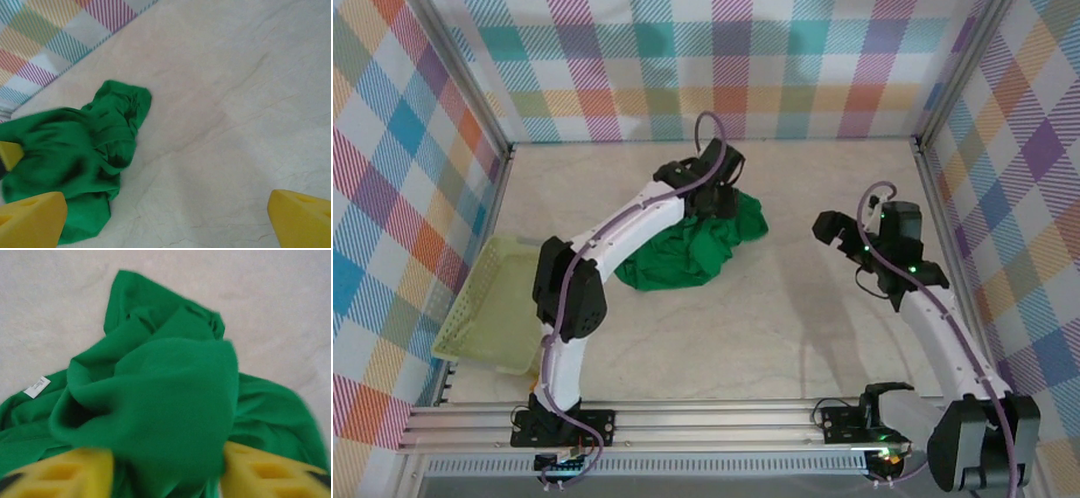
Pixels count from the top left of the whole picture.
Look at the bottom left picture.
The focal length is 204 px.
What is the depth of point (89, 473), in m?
0.06
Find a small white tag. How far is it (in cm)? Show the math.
Position in the image: (37, 387)
Edge pixels: (28, 395), (46, 378)
Span in the image = sqrt((46 - 28)^2 + (395 - 378)^2) = 25 px
Physical span ≈ 2.7 cm
Distance = focal length * physical span / span in the image = 204 * 2.7 / 25 = 22.0 cm
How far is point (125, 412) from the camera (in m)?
0.08
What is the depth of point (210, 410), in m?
0.08
